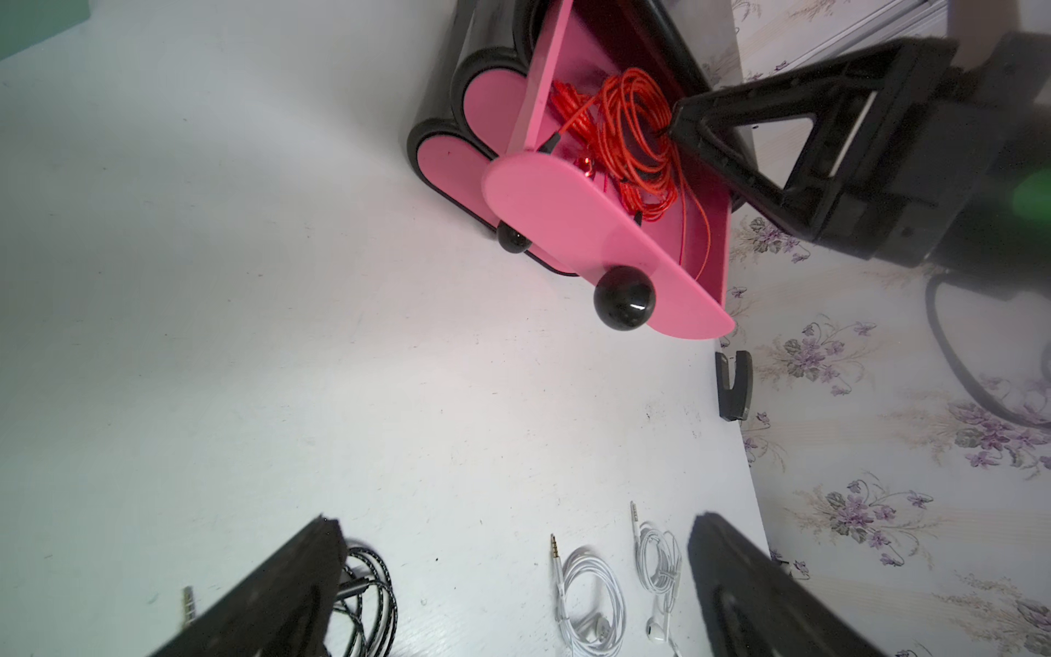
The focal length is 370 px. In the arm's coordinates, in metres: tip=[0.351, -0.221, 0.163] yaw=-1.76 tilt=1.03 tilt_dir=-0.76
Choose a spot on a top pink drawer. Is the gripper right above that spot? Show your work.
Top pink drawer: at (569, 227)
Spot straight below the gripper: (333, 495)
Offset right in the picture ~ 0.042 m
Offset up in the picture ~ 0.110 m
Picture right, in the arm's axes = (cos(yaw), sin(yaw)) = (cos(-1.76), sin(-1.76)) = (-0.188, -0.982)
Picture up, in the arm's axes = (-sin(yaw), cos(yaw)) = (0.982, -0.188)
Move = offset right * picture right + offset up * picture up = 0.042 * (-0.188, -0.982) + 0.110 * (0.982, -0.188) = (0.100, -0.062) m
Goal = tip + move = (0.351, -0.221) + (0.100, -0.062) = (0.451, -0.283) m
Distance to move = sqrt(0.100**2 + (-0.062)**2) = 0.118 m
Lined up (within 0.02 m)? 0.118 >= 0.02, so no
